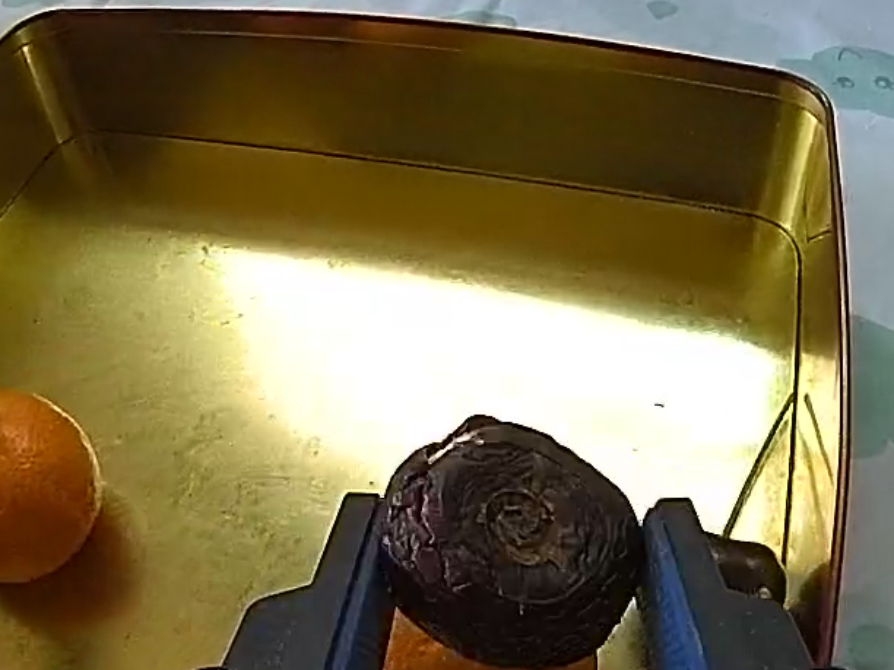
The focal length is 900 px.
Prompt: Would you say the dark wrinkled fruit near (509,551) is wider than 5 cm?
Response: Nope

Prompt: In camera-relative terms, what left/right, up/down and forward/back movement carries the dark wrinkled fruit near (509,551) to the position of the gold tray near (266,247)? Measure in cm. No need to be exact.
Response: Left: 7 cm; up: 4 cm; forward: 13 cm

